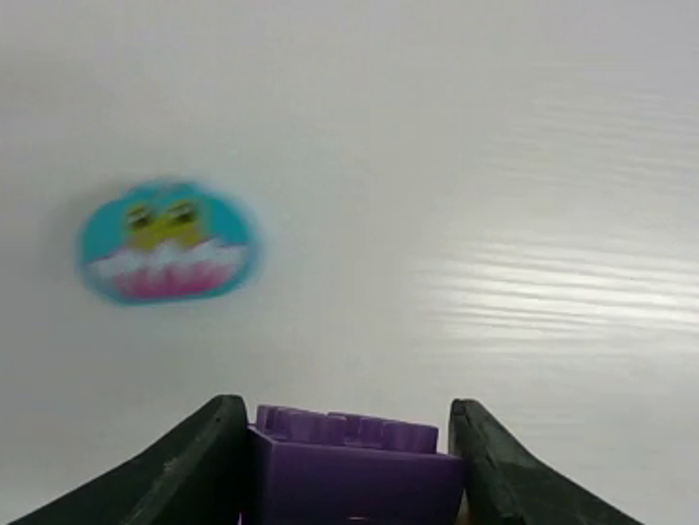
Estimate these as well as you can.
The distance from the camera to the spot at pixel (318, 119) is 31.1 cm.
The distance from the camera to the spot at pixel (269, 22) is 30.9 cm.
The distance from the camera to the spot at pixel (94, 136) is 30.6 cm.
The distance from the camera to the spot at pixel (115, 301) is 30.7 cm.
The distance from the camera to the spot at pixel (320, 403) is 31.3 cm.
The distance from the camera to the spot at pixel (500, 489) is 9.4 cm.
